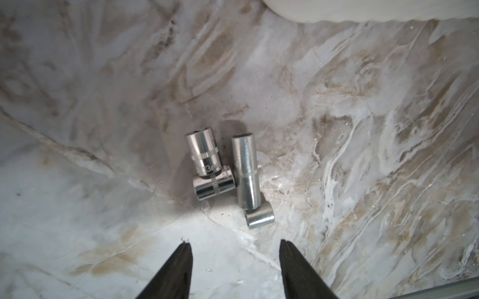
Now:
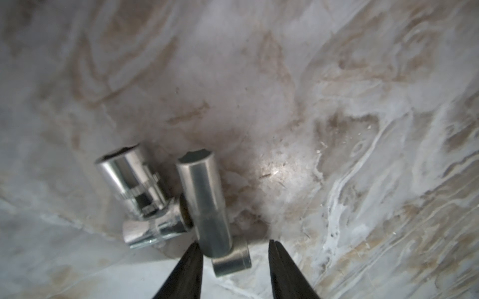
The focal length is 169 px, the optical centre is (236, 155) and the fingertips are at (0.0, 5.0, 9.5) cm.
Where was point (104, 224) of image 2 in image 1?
[169, 189]
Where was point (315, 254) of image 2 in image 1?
[317, 222]
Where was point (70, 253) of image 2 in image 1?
[140, 213]
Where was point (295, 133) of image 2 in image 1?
[300, 126]
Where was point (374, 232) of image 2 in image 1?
[358, 204]
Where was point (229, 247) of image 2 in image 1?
[258, 204]
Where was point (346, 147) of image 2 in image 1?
[333, 137]
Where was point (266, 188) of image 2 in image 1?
[282, 165]
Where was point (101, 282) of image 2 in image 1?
[156, 242]
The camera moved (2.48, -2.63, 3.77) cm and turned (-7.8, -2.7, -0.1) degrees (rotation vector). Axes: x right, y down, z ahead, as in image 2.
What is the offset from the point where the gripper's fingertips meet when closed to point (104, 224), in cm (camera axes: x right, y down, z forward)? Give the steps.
In image 1: (169, 189)
Lens distortion: small
Corrected for the turn = (169, 189) rotated by (7.8, 2.7, 0.1) degrees = (179, 165)
Parallax in x = 179 - 104 = 75 px
Pixels from centre = 179 - 236 = -57 px
Depth = (focal length * move right - pixels from centre * move ahead) / parallax = (169 * 2.48 - (-57) * 3.77) / 75 = (419.12 - (-214.89)) / 75 = 634.01 / 75 = 8.5 cm
Right of the camera ~ -6.6 cm
Down from the camera ~ 3.2 cm
From the fingertips = (right, down, depth) - fingertips = (-6.6, 3.2, 8.5) - (0.0, 5.0, 9.5) = (-6.6, -1.8, -1.0) cm
Is that point where the fingertips would close? no
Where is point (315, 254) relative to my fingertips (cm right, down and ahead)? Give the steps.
In image 1: (317, 222)
Lens distortion: small
Corrected for the turn = (317, 222) rotated by (7.8, 2.7, 0.1) degrees = (323, 198)
Parallax in y = 198 - 254 = -56 px
Pixels from centre = 198 - 155 = 43 px
Depth = (focal length * move down - pixels from centre * move ahead) / parallax = (169 * (-2.63) - 43 * 3.77) / (-56) = (-444.47 - 162.11) / (-56) = -606.58 / (-56) = 10.8 cm
Right of the camera ~ 5.0 cm
Down from the camera ~ 5.9 cm
From the fingertips = (right, down, depth) - fingertips = (5.0, 5.9, 10.8) - (0.0, 5.0, 9.5) = (5.0, 0.9, 1.3) cm
Is that point where the fingertips would close? no
